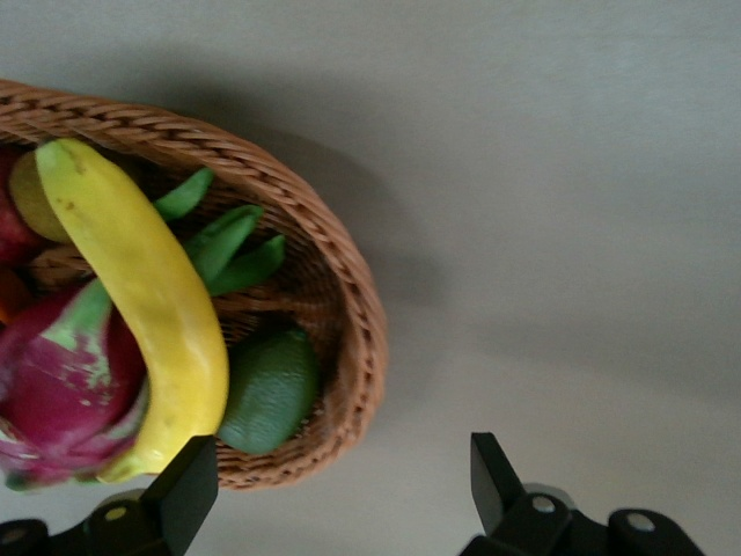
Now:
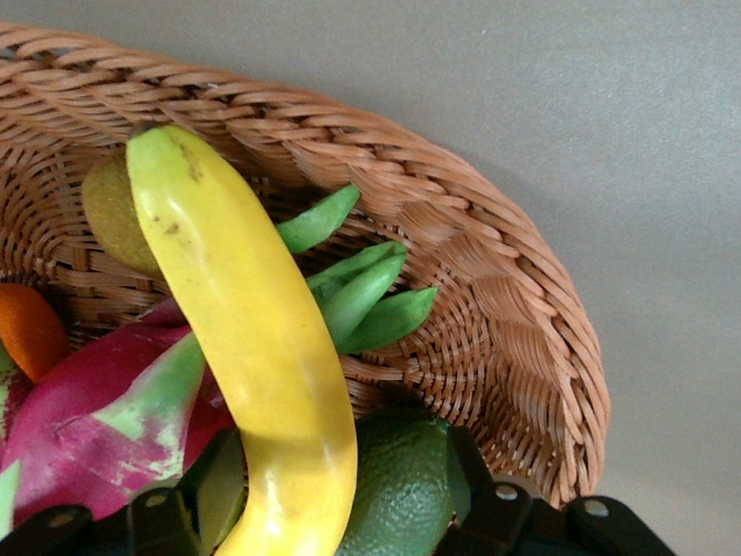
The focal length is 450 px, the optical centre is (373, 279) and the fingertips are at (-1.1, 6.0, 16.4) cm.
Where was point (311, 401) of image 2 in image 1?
[176, 308]
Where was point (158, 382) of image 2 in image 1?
[80, 310]
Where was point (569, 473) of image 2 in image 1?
[360, 348]
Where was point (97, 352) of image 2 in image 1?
[47, 300]
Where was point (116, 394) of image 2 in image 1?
[57, 323]
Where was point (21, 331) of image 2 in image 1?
out of view
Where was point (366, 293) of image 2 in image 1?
[227, 242]
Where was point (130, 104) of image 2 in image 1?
[42, 123]
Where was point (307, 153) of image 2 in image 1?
[161, 147]
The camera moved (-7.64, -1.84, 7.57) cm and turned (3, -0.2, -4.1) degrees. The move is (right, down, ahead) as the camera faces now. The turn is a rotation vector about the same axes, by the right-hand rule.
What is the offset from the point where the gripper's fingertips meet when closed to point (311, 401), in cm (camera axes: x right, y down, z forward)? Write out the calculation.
Same point in image 1: (176, 308)
Lens distortion: small
With the camera's turn undone = (176, 308) rotated by (-3, 0.2, 4.1) degrees = (175, 318)
Shift in x = 175 - 311 = -136 px
Pixels from centre = 175 - 373 = -198 px
Depth = (focal length * move right - pixels from centre * move ahead) / shift = (450 * (-7.64) - (-198) * 7.57) / (-136) = (-3438 - (-1498.86)) / (-136) = -1939.14 / (-136) = 14.3 cm
Right of the camera = (x - centre x) * depth / focal length = (311 - 373) * 14.3 / 450 = -2.0 cm
Down from the camera = (y - centre y) * depth / focal length = (401 - 279) * 14.3 / 450 = 3.9 cm
From the fingertips = (right, down, depth) - fingertips = (-2.0, 3.9, 14.3) - (-1.1, 6.0, 16.4) = (-0.9, -2.1, -2.1) cm
Between the fingers? no
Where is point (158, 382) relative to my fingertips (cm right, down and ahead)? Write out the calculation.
Same point in image 1: (80, 310)
Lens distortion: small
With the camera's turn undone = (80, 310) rotated by (-3, 0.2, 4.1) degrees = (79, 313)
Shift in x = 79 - 158 = -79 px
Pixels from centre = 79 - 373 = -294 px
Depth = (focal length * move right - pixels from centre * move ahead) / shift = (450 * (-7.64) - (-294) * 7.57) / (-79) = (-3438 - (-2225.58)) / (-79) = -1212.42 / (-79) = 15.3 cm
Right of the camera = (x - centre x) * depth / focal length = (158 - 373) * 15.3 / 450 = -7.3 cm
Down from the camera = (y - centre y) * depth / focal length = (382 - 279) * 15.3 / 450 = 3.5 cm
From the fingertips = (right, down, depth) - fingertips = (-7.3, 3.5, 15.3) - (-1.1, 6.0, 16.4) = (-6.2, -2.5, -1.1) cm
Between the fingers? no
